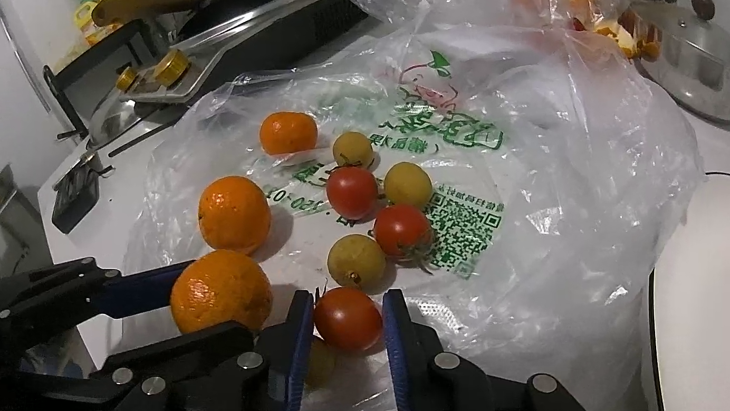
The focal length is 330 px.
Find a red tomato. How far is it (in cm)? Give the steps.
Location: (352, 186)
Edge pixels: (352, 166), (352, 219)
Apparent size = 219 - 166 = 53 px
Actual size ≈ 2.8 cm
Depth = focal length × actual size / apparent size = 330 × 2.8 / 53 = 17.4 cm
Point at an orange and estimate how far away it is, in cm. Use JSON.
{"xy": [222, 286], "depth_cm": 11.3}
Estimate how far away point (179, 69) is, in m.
0.266
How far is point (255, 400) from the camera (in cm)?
6.8
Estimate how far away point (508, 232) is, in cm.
14.6
